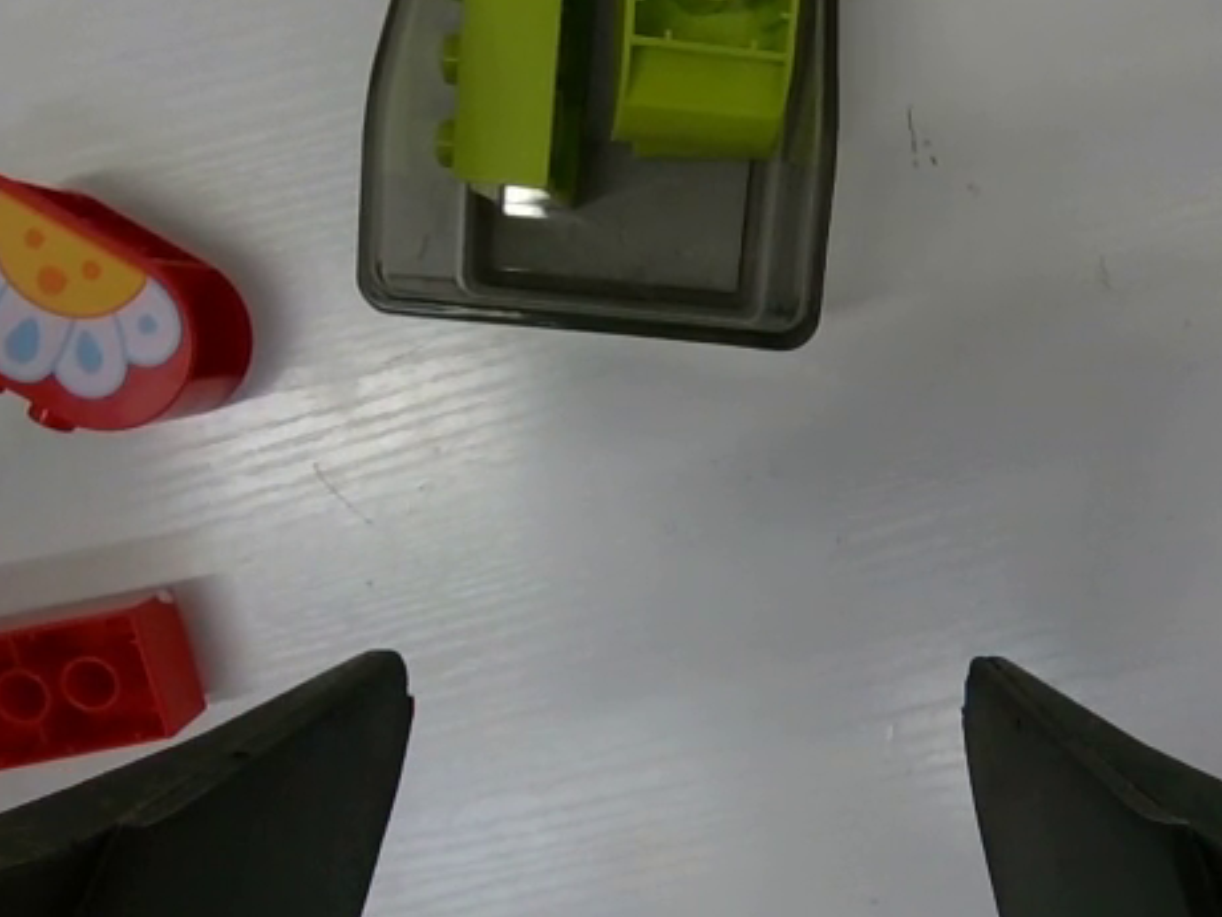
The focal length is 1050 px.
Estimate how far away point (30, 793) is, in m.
0.261
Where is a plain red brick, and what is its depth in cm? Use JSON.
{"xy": [30, 684], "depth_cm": 23.6}
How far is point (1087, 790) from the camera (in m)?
0.098
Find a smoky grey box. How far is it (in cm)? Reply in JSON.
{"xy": [593, 317], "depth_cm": 23.7}
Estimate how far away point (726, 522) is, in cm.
25.5
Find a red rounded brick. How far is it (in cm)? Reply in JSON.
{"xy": [62, 304], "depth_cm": 20.7}
